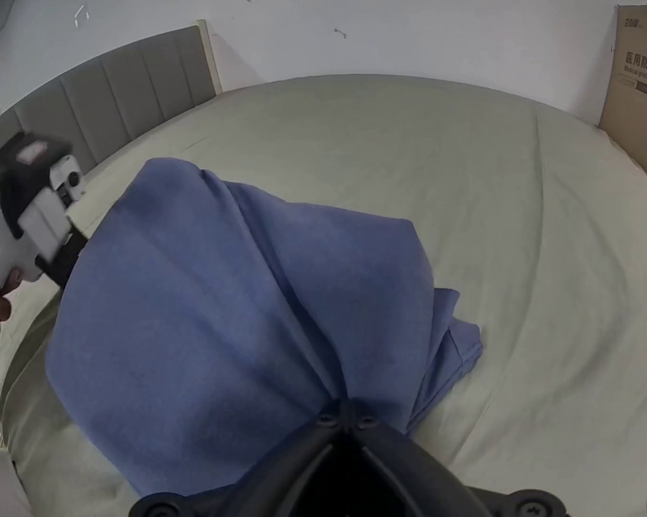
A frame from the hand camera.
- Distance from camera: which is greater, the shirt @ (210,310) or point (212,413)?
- The shirt @ (210,310).
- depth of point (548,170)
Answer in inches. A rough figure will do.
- 9 in.
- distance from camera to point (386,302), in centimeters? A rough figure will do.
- 11 cm.
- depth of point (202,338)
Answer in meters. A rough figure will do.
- 0.12 m.
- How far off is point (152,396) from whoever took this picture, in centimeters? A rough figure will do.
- 10 cm.
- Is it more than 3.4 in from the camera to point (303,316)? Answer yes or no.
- Yes.
